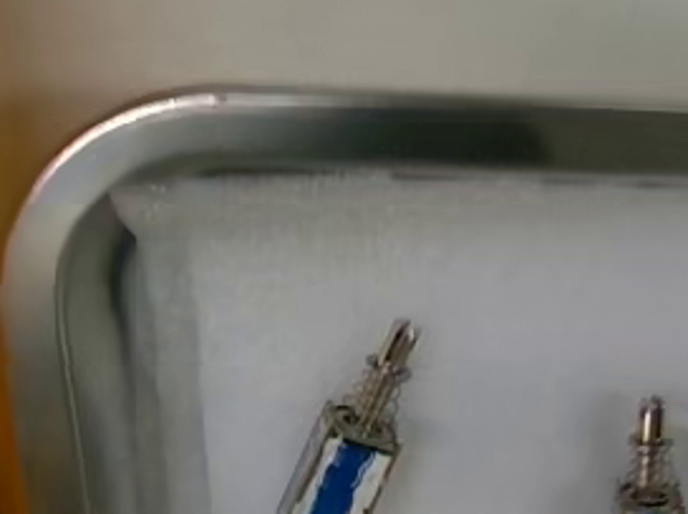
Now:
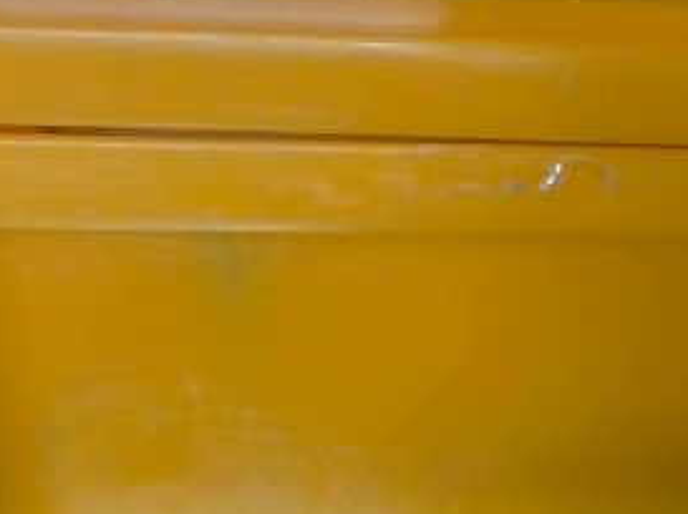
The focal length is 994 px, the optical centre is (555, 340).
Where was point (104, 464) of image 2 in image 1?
out of view
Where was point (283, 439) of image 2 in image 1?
out of view
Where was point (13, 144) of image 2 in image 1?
out of view
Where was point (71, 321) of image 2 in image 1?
out of view
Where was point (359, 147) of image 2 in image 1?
out of view
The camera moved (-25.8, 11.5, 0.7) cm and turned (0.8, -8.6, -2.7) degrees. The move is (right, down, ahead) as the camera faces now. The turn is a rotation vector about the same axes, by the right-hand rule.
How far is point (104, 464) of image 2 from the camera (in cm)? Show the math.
In image 1: out of view, so can't triangulate
Depth ≈ 24.0 cm
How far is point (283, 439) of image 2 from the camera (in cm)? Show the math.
In image 1: out of view, so can't triangulate
Depth ≈ 23.9 cm
